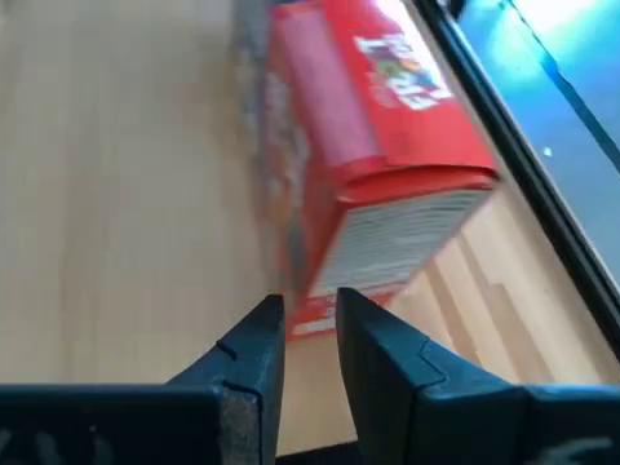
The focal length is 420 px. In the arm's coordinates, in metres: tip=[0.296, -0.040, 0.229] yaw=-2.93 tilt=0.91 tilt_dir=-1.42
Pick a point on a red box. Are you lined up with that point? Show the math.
Red box: at (370, 154)
Going straight down, the gripper lands at: (263, 423)
Error right in the picture: about 0.009 m
Error up in the picture: about 0.024 m
Picture right, in the arm's axes = (cos(yaw), sin(yaw)) = (cos(-2.93), sin(-2.93)) = (-0.978, -0.210)
Picture up, in the arm's axes = (-sin(yaw), cos(yaw)) = (0.210, -0.978)
Move = error right * picture right + error up * picture up = 0.009 * (-0.978, -0.210) + 0.024 * (0.210, -0.978) = (-0.004, -0.025) m
New position = tip + move = (0.296, -0.040) + (-0.004, -0.025) = (0.292, -0.065) m
Length of the move = sqrt((-0.004)^2 + (-0.025)^2) = 0.025 m
Lined up (within 0.02 m)? 0.025 >= 0.02, so no
